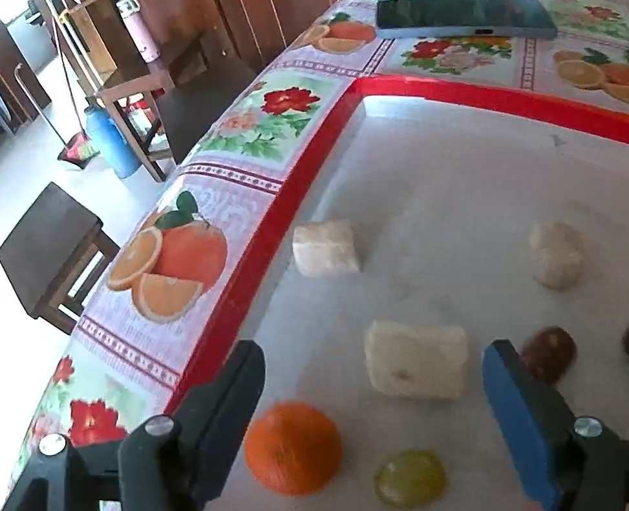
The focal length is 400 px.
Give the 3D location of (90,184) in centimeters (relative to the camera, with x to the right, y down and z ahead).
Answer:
(-109.1, -32.3, 167.5)

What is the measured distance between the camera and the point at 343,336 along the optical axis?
172 millimetres

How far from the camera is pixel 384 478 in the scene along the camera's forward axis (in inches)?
4.69

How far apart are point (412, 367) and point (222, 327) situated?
8.2cm

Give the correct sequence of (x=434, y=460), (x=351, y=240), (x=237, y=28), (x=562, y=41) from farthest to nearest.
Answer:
(x=237, y=28), (x=562, y=41), (x=351, y=240), (x=434, y=460)

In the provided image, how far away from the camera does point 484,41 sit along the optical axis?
10.87 inches

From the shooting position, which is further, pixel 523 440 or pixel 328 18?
pixel 328 18

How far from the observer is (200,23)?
3.850 feet

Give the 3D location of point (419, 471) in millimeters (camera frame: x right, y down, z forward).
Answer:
(33, 73, 116)

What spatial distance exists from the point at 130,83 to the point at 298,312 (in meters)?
1.269

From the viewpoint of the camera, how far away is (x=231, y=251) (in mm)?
211

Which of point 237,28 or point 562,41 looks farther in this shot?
point 237,28

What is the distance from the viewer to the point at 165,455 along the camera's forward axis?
0.071 m

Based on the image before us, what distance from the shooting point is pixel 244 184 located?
0.236 m

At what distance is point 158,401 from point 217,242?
90 millimetres

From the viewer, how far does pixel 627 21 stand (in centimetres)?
25.8

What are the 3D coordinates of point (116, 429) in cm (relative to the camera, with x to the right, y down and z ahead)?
(-10.4, 8.7, 17.1)

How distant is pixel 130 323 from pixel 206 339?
0.225 feet

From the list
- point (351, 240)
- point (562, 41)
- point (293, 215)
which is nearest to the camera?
point (351, 240)

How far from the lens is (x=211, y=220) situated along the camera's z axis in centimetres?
22.4

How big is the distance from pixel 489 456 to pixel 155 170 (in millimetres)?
1555

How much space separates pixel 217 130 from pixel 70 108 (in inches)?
111.35

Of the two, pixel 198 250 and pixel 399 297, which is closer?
pixel 399 297
